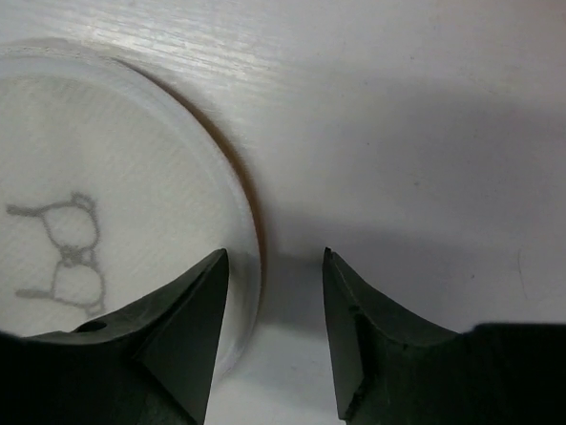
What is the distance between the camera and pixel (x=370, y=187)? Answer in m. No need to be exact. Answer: 0.14 metres
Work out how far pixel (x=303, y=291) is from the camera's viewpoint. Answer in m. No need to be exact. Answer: 0.15 metres
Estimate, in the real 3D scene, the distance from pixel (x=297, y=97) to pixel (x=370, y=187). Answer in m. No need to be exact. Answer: 0.04 metres
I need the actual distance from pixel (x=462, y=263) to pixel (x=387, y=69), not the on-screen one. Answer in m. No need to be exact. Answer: 0.08 metres
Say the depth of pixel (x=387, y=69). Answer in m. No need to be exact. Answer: 0.13 metres
